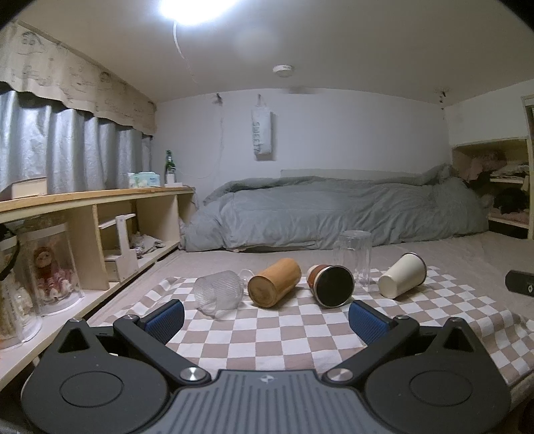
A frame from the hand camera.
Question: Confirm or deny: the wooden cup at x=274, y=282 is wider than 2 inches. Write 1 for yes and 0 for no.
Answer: 1

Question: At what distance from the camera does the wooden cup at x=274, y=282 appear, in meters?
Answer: Its depth is about 0.474 meters.

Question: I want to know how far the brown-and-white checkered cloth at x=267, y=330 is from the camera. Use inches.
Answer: About 15.9 inches.

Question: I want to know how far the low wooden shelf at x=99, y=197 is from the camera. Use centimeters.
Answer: The low wooden shelf at x=99, y=197 sits about 58.6 centimeters away.

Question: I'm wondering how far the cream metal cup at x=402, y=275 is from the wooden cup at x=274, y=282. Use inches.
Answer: Roughly 10.7 inches.

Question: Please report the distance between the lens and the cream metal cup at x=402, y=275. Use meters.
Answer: 0.465 meters.

